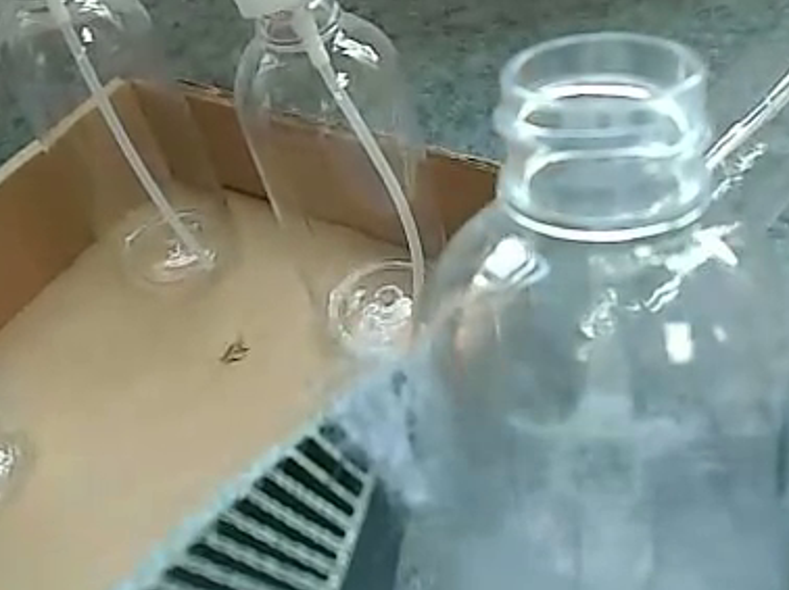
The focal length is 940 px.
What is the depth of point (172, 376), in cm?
27.1
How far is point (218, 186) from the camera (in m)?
0.30
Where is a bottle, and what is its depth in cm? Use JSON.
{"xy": [94, 86], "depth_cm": 24.9}
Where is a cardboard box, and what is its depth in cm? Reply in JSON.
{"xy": [140, 420], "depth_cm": 26.2}
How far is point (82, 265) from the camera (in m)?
0.31
